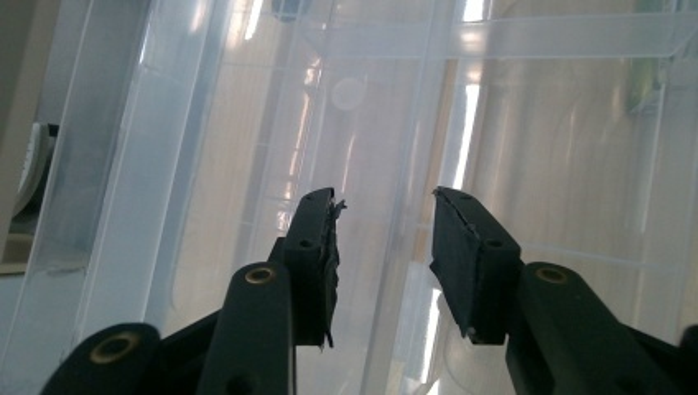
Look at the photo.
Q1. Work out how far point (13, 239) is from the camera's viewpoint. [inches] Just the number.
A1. 52.4

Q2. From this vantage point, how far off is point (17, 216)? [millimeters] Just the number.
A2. 1443

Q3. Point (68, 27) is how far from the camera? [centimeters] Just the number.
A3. 148.6

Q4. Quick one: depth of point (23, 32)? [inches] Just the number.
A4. 38.8

